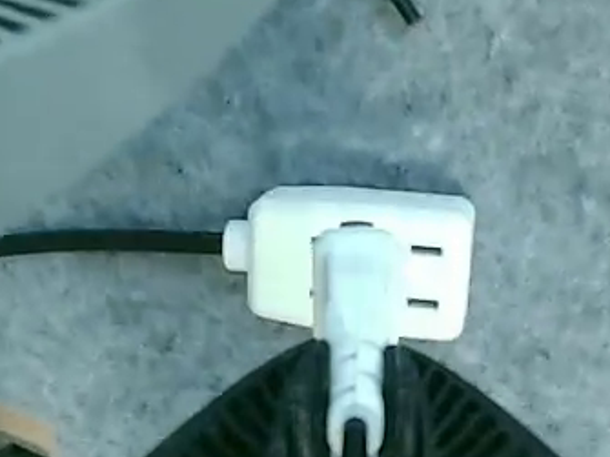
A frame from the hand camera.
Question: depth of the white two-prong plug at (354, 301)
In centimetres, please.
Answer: approx. 13.6 cm

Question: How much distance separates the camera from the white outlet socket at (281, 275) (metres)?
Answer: approx. 0.190 m

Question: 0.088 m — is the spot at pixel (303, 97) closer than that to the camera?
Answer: no

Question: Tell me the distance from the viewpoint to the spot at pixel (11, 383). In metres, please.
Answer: approx. 0.229 m

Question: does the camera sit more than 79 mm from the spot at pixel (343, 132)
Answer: yes

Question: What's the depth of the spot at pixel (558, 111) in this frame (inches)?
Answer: approx. 7.2 in

